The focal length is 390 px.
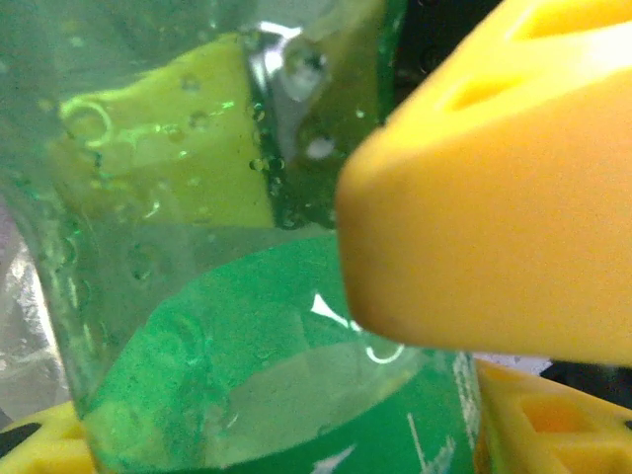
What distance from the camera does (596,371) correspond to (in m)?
0.33

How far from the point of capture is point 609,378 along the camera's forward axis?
0.32 m

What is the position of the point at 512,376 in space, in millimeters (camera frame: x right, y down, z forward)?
(39, 28, 78)

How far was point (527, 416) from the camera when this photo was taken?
6.5cm

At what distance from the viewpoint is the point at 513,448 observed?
0.06 m

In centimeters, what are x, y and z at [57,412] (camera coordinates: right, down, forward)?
(-4.8, 3.2, 7.0)

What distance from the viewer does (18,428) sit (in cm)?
6.3

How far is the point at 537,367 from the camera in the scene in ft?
1.21

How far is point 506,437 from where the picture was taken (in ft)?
0.21

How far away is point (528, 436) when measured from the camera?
2.33 inches

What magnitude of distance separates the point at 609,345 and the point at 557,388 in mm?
47

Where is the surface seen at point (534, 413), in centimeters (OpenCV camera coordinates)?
(3.7, 3.1, 6.7)

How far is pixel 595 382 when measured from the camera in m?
0.32
